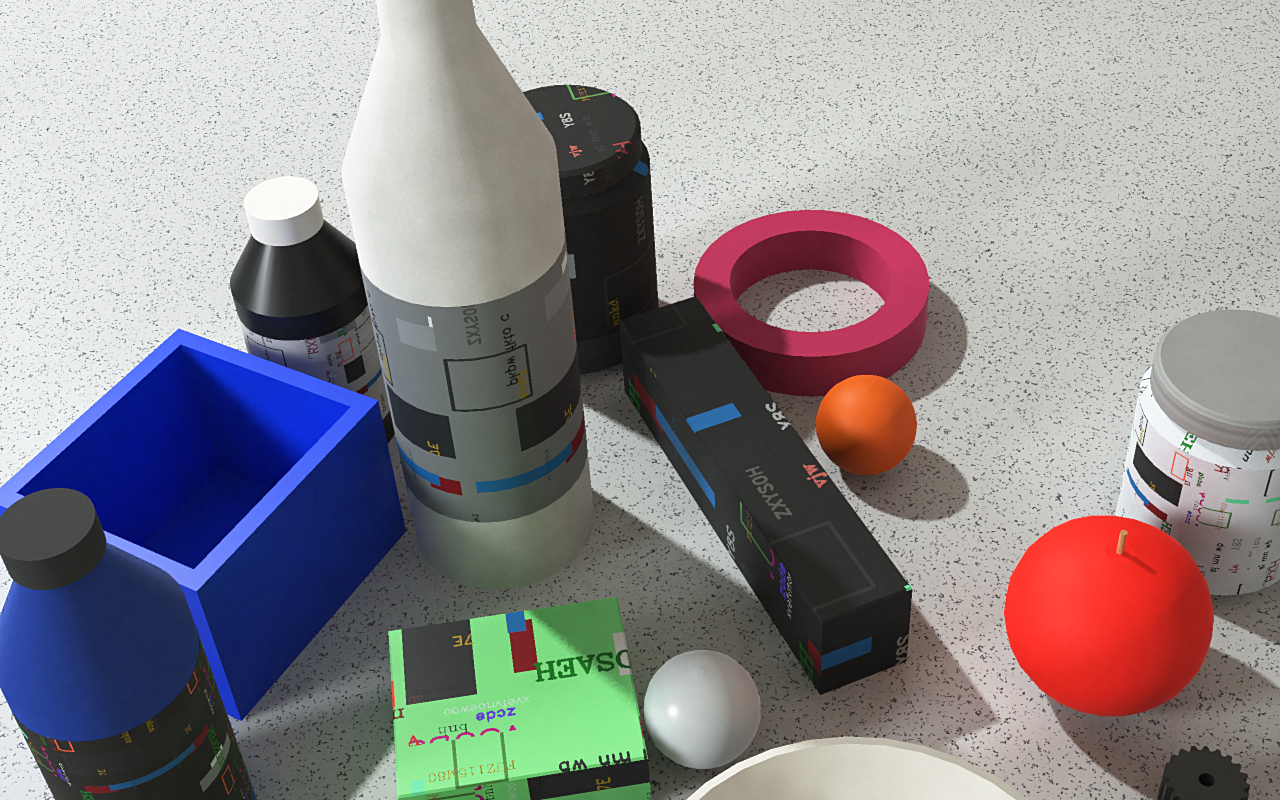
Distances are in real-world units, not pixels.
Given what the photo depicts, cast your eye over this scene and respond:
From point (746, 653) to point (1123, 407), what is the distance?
218 millimetres

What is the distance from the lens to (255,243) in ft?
2.30

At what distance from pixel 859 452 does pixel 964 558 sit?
61 mm

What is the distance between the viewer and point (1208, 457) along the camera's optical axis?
629 millimetres

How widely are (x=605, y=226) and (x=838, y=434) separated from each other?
5.29 inches

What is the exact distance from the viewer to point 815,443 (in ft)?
2.48

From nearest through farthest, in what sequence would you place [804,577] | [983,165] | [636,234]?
[804,577] < [636,234] < [983,165]

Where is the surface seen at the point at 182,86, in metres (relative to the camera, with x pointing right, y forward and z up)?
(-0.268, 1.004, 0.184)

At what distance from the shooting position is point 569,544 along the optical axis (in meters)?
0.70

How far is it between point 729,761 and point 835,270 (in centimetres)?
30.3

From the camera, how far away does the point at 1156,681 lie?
0.60 meters

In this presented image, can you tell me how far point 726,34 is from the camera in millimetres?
1014

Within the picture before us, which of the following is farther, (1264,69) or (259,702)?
(1264,69)

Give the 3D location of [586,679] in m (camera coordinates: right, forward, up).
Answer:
(-0.020, 0.630, -0.103)

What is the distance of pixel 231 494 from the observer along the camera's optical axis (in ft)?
2.45

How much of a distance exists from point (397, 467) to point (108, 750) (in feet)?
0.79

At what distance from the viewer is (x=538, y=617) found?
65.3 centimetres

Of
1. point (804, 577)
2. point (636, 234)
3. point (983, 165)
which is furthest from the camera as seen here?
point (983, 165)

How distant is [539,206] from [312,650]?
0.21 metres

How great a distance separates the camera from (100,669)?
0.52 meters

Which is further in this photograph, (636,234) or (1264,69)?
(1264,69)

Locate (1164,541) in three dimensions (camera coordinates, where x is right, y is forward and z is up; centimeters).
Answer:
(18.9, 61.7, -5.1)

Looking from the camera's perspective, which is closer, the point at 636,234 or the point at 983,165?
the point at 636,234
